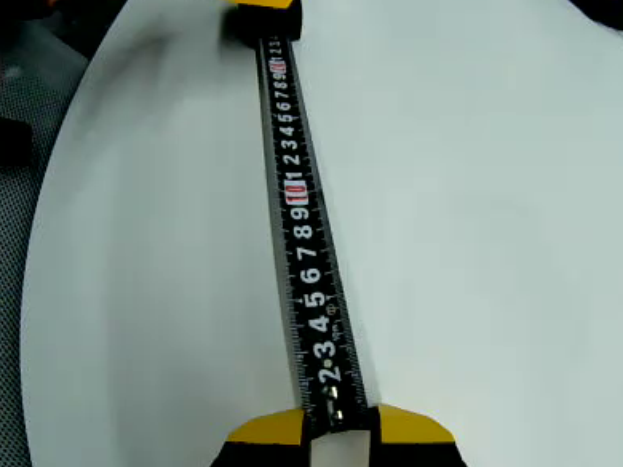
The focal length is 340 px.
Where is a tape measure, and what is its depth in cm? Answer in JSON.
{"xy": [321, 341], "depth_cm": 11.6}
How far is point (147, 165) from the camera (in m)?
0.179
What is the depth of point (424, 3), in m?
0.234
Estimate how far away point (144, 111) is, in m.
0.200
